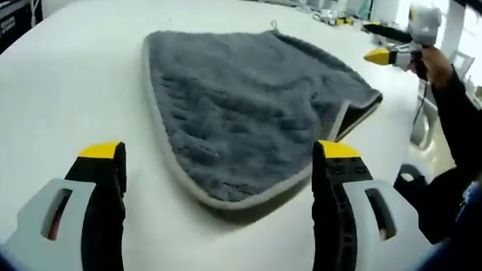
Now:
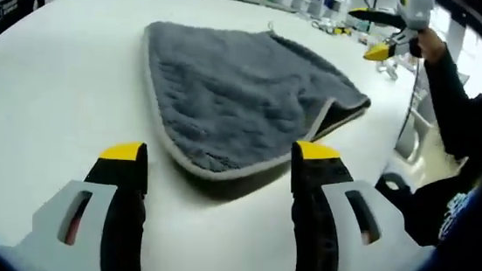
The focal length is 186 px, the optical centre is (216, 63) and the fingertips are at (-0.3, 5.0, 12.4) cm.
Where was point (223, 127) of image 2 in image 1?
[236, 146]
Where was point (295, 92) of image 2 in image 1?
[308, 97]
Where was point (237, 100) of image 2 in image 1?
[249, 113]
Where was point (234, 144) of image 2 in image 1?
[250, 164]
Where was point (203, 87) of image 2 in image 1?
[210, 103]
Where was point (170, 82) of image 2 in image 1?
[174, 99]
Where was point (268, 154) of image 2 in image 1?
[287, 171]
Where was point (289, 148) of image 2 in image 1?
[309, 155]
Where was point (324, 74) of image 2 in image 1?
[334, 73]
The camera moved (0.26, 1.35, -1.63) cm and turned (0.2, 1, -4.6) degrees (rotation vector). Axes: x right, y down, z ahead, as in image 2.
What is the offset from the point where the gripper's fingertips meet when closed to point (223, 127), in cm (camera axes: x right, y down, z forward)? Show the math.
In image 1: (236, 146)
Lens distortion: too large to triangulate
Estimated depth ≈ 15.8 cm
Right of the camera ≈ 0.6 cm
Down from the camera ≈ 5.7 cm
From the fingertips = (right, down, depth) - fingertips = (0.6, 5.7, 15.8) - (-0.3, 5.0, 12.4) = (0.9, 0.7, 3.4) cm
Between the fingers? no
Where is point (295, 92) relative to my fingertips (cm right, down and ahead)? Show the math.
In image 1: (308, 97)
Lens distortion: too large to triangulate
Estimated depth ≈ 23.0 cm
Right of the camera ≈ 10.5 cm
Down from the camera ≈ 3.8 cm
From the fingertips = (right, down, depth) - fingertips = (10.5, 3.8, 23.0) - (-0.3, 5.0, 12.4) = (10.8, -1.2, 10.6) cm
Between the fingers? no
